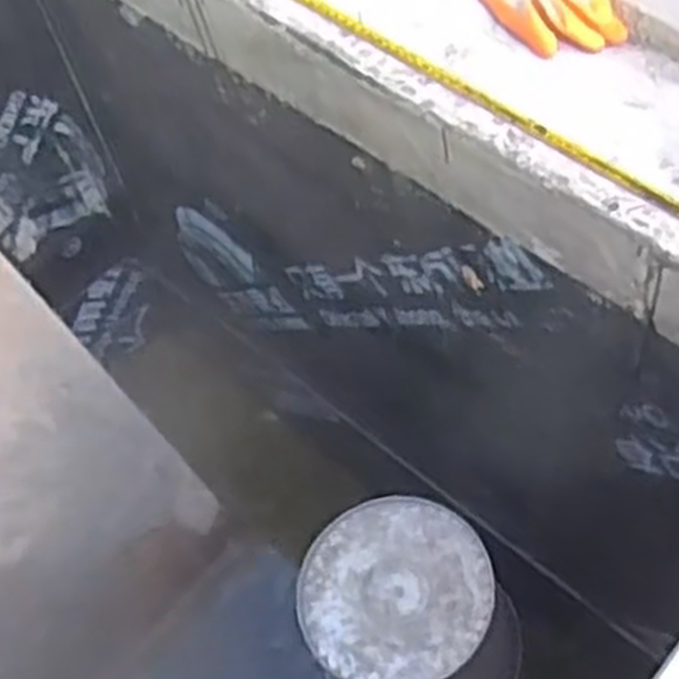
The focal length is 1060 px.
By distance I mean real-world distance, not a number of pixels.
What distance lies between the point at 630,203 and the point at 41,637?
1.14m

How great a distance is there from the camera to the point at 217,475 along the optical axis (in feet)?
6.29

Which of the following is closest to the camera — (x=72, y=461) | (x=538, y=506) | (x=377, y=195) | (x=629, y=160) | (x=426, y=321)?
(x=629, y=160)

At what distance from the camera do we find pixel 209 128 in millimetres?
1252

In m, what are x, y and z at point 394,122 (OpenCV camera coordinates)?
(0.049, -0.192, 0.938)

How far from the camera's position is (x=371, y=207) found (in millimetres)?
1095

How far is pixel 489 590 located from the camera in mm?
1385

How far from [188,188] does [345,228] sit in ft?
1.09

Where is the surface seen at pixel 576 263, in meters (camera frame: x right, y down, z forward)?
(0.202, -0.065, 0.893)

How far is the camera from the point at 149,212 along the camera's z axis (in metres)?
1.60

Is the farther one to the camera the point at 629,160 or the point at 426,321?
the point at 426,321

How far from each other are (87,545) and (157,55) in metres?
0.77

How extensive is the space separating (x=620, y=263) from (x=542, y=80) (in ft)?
0.57

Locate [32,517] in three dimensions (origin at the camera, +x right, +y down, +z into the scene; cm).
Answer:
(-43.9, 25.6, 158.4)

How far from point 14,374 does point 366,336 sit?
1.778 feet

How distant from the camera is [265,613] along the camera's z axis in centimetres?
168.1

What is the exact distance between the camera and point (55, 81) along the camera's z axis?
5.024 ft

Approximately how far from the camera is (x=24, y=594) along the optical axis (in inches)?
61.84

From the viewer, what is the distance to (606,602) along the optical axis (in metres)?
1.38

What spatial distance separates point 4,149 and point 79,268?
29.0 centimetres

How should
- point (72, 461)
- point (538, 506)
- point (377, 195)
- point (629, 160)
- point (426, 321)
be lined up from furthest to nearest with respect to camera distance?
point (72, 461), point (538, 506), point (426, 321), point (377, 195), point (629, 160)

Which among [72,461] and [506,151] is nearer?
[506,151]

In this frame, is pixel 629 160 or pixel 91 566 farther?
pixel 91 566
